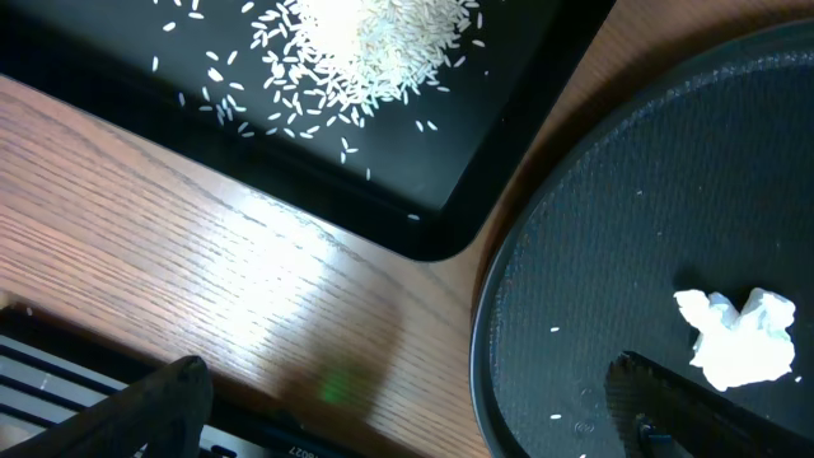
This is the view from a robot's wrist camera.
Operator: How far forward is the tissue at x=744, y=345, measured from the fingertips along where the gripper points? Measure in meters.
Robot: 0.121 meters in the pointing direction.
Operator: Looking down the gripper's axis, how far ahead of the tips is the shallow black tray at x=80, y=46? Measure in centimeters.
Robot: It's 14.1 centimeters.
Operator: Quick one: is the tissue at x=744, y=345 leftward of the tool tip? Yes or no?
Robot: No
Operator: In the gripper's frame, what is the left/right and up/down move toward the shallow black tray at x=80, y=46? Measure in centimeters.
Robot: Move 15.6 centimeters to the left and 6.5 centimeters up.
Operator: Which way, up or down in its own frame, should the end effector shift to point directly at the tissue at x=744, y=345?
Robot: In the gripper's frame, the vertical direction toward the tissue at x=744, y=345 is down.
